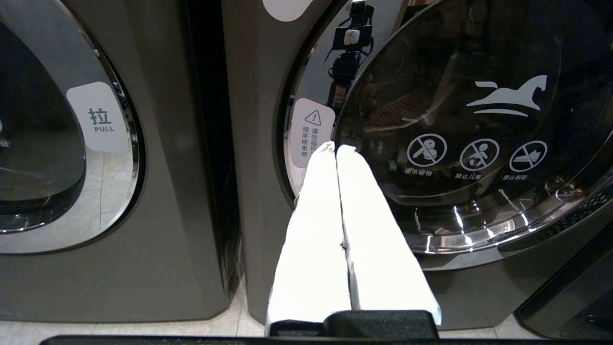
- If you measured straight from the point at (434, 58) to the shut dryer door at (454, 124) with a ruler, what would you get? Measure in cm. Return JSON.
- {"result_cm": 9.9}
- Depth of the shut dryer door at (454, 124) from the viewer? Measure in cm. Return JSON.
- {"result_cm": 40.8}
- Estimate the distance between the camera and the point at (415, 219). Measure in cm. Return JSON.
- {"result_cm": 52.8}
